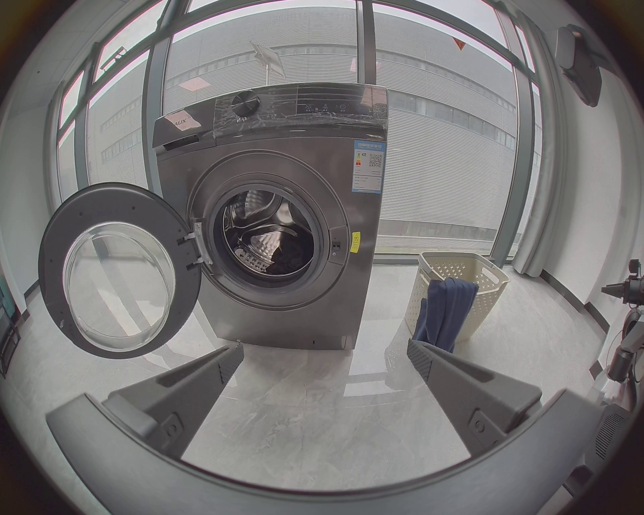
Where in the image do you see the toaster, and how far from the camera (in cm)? I can't find the toaster in this picture.
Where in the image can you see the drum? x=268, y=235
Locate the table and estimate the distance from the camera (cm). This photo doesn't show any table.
